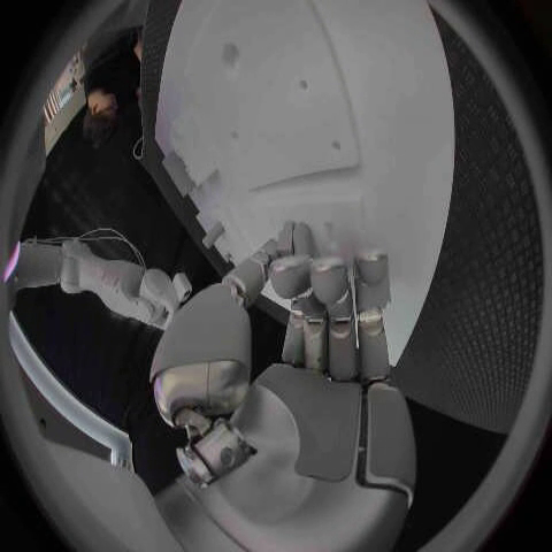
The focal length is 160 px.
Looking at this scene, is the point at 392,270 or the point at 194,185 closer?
the point at 392,270

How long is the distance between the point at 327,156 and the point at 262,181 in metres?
0.062

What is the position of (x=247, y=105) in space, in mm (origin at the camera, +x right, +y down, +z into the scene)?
(-21, -94, 81)

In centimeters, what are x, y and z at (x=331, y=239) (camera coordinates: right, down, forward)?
(4.1, -2.3, 11.7)

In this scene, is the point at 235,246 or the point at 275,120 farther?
the point at 235,246

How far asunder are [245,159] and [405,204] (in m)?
0.121

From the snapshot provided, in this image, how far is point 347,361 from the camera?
3.11 inches

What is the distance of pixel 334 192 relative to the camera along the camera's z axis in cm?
9.6

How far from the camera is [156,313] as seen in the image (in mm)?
280

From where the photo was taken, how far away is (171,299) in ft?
0.976

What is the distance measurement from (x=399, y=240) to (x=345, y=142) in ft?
0.203

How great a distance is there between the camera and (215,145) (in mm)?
132

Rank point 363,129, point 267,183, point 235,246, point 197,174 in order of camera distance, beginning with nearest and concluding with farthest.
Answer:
point 363,129 → point 267,183 → point 197,174 → point 235,246

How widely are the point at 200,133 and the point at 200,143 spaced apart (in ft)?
0.036

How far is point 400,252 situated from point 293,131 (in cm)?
9.5

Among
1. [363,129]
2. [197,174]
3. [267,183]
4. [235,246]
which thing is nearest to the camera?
[363,129]

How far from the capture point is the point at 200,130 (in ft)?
0.404

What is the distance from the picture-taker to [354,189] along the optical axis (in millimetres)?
86

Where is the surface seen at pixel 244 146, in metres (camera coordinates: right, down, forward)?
(-0.028, -0.084, 0.108)

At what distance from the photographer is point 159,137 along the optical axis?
196mm

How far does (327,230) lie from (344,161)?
0.047m

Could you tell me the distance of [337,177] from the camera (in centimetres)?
8.9

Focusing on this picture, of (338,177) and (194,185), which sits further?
(194,185)
